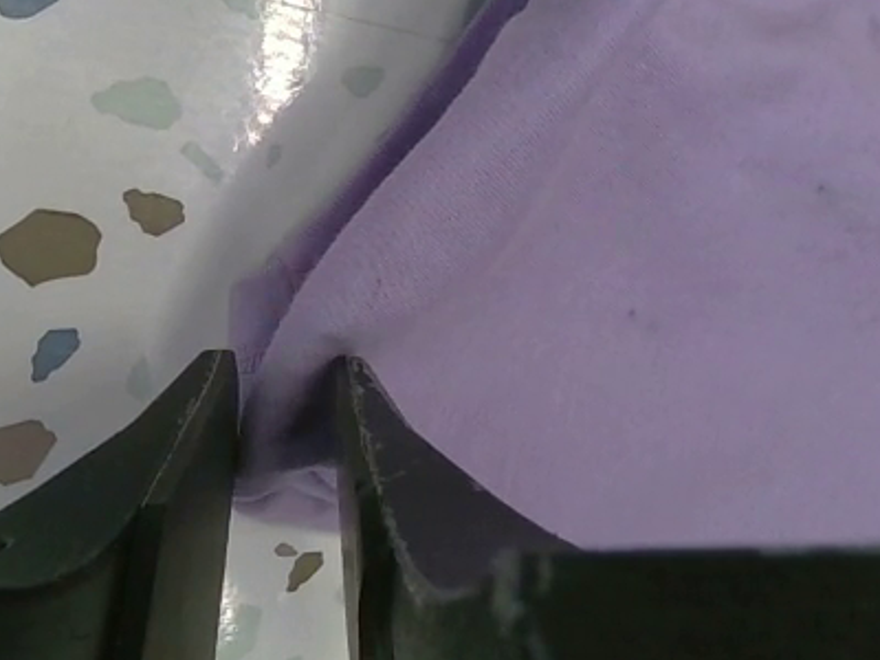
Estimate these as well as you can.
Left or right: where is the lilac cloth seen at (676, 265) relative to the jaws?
right

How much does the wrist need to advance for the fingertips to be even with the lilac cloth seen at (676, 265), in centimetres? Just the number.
4.3

